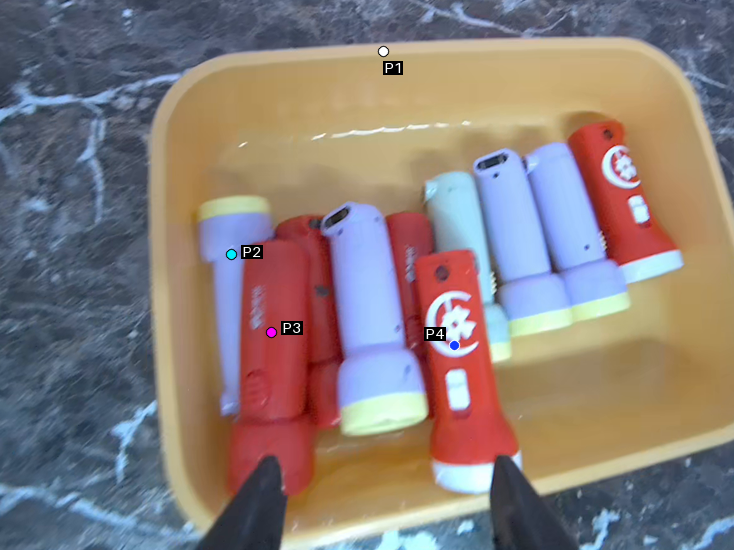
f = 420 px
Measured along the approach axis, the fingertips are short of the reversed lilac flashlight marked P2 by 162 millimetres.
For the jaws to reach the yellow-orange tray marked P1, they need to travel 2 millimetres to the left, 65 millimetres up and 218 millimetres forward.
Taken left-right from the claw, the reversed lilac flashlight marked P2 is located 93 millimetres to the left.
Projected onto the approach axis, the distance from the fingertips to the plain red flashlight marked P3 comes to 115 millimetres.
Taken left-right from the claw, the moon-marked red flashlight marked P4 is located 37 millimetres to the right.
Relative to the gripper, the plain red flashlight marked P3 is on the left.
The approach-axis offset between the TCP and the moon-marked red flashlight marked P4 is 120 millimetres.
